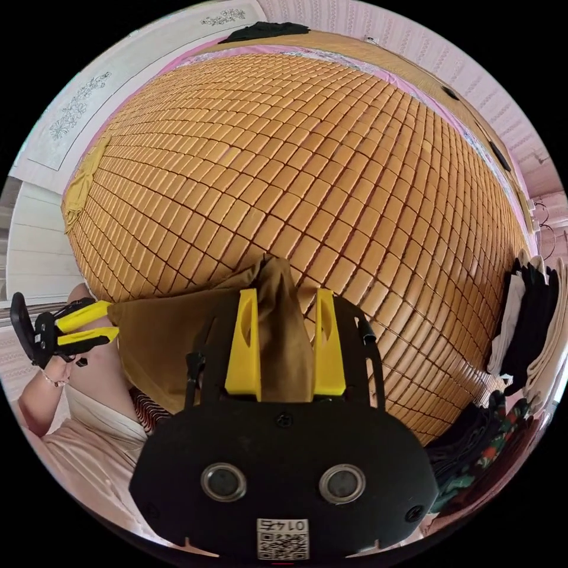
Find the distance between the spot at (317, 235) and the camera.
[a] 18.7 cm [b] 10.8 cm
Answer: [a]
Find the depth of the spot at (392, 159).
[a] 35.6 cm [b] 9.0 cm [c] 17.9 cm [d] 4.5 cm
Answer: [c]
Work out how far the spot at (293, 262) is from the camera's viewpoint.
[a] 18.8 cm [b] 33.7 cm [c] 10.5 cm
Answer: [a]
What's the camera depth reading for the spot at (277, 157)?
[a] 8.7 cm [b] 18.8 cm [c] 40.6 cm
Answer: [b]
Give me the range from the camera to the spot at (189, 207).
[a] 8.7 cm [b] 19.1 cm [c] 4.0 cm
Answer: [b]
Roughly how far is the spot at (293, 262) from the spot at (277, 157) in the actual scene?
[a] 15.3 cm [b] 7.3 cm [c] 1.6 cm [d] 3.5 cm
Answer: [a]
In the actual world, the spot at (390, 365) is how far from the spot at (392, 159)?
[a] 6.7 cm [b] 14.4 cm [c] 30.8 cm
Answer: [c]
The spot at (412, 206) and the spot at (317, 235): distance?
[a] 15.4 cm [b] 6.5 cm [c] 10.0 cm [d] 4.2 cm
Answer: [a]
